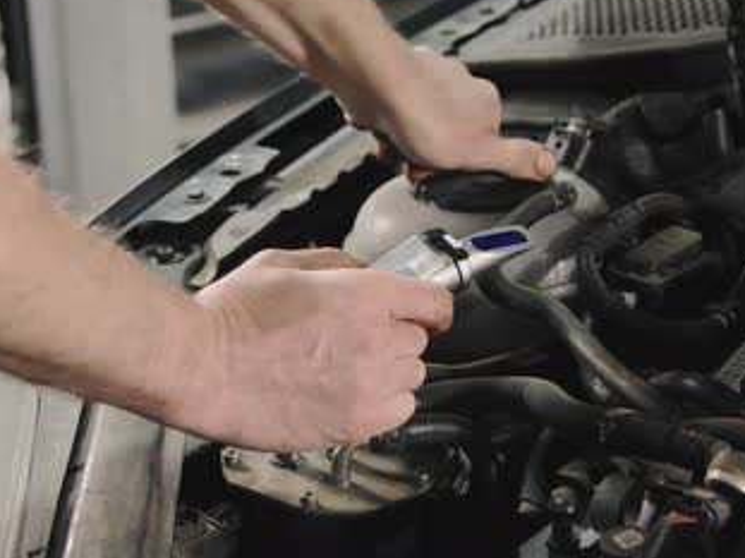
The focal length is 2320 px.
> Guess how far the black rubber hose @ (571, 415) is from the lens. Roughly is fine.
4 feet
